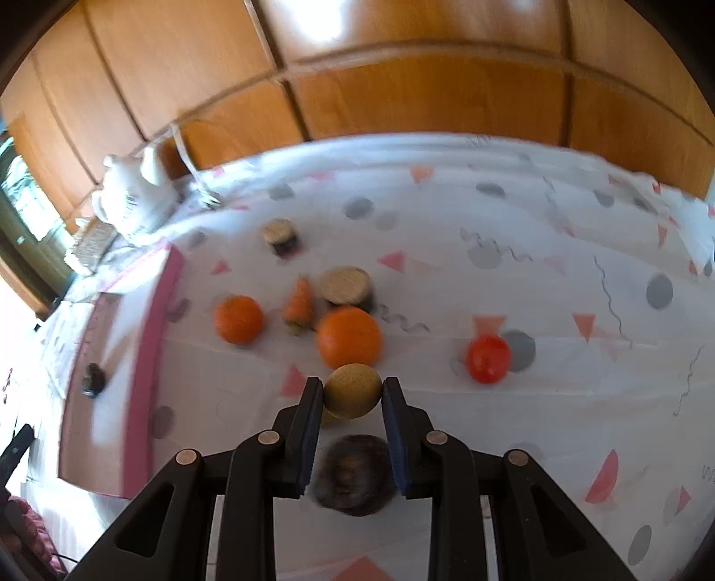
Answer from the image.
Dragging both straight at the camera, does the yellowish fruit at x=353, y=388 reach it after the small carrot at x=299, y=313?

No.

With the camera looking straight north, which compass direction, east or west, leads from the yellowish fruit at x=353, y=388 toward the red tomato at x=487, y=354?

East.

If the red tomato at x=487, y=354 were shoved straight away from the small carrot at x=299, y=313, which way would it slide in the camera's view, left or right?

Right.

